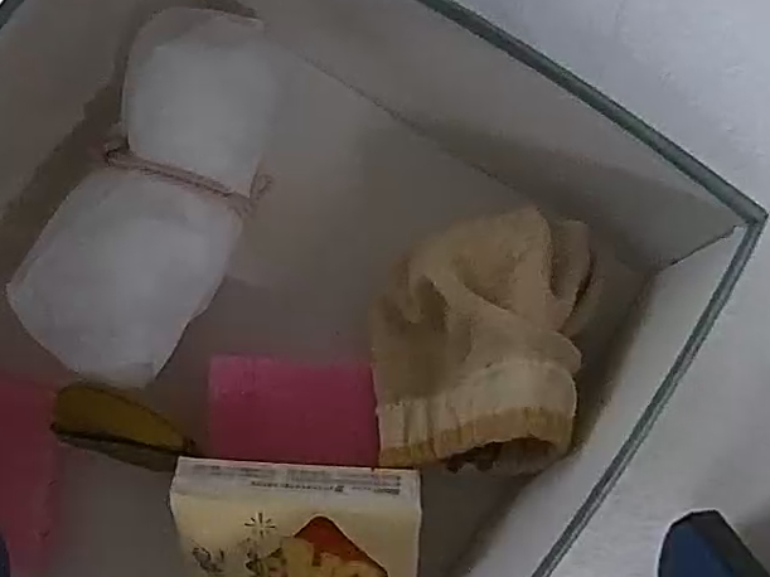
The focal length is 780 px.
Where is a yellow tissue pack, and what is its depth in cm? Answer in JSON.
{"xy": [296, 553], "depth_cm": 21.6}
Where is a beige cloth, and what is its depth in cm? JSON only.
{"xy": [476, 359], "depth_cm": 20.7}
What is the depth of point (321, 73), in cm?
27.3
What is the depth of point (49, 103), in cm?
23.8
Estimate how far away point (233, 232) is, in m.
0.234
